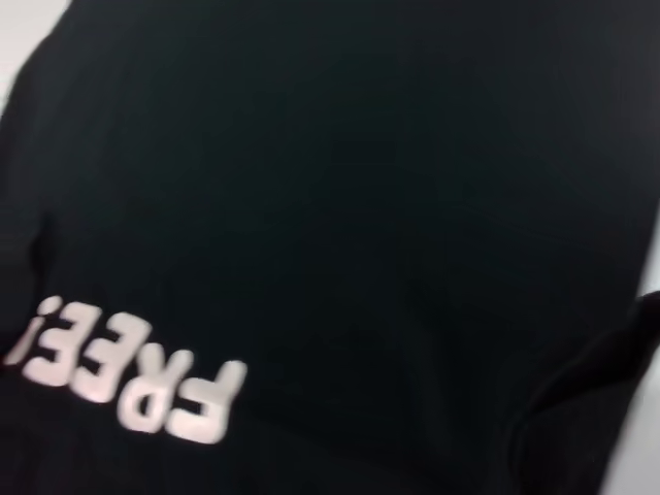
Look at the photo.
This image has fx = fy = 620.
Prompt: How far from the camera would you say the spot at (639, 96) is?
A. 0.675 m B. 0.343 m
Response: B.

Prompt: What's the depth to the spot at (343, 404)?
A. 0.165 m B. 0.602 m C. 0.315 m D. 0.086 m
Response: C.

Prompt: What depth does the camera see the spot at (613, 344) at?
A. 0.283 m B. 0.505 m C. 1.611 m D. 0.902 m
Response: A.

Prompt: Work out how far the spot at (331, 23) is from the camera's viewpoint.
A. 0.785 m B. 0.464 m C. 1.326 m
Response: B.

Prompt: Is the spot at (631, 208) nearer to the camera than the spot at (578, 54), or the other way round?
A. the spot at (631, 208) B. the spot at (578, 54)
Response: A.

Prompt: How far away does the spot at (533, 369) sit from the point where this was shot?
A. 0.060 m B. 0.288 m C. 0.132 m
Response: B.

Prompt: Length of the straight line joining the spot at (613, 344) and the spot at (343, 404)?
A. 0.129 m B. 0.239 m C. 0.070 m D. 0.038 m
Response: A.

